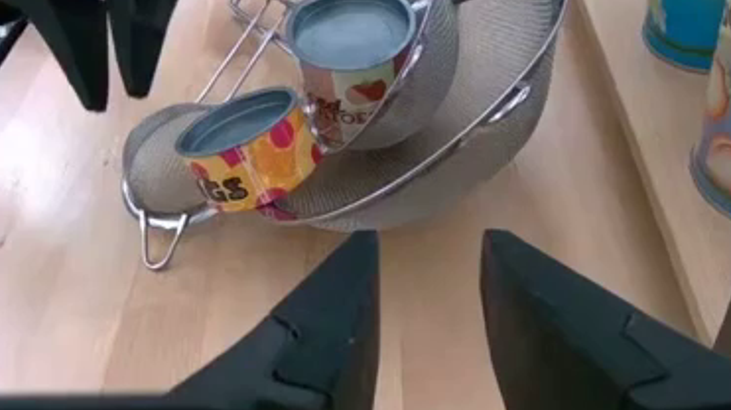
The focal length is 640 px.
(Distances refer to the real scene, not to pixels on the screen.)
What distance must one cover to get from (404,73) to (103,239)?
0.664ft

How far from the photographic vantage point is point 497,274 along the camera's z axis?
0.096m

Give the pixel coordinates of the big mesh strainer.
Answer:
(448, 117)

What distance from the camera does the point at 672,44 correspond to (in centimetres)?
29.2

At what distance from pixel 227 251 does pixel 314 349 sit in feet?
0.943

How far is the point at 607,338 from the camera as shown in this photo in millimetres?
69

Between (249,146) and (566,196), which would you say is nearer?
(249,146)

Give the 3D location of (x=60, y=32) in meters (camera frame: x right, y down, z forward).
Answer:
(-0.144, -0.081, 0.300)

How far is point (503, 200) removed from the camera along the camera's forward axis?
32.6cm

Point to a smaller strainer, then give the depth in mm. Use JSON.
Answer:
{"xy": [158, 156], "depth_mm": 353}

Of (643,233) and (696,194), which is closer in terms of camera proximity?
(696,194)

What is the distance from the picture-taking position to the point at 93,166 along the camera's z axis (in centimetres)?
41.7

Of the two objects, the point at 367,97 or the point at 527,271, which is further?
the point at 367,97

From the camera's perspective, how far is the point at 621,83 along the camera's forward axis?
0.299 m

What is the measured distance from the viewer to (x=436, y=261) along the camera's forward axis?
1.023ft

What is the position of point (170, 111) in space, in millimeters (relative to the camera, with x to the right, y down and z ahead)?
(-111, -54, 367)

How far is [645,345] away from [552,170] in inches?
10.83

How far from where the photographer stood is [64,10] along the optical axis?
0.998 feet

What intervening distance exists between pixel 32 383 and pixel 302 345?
303 mm
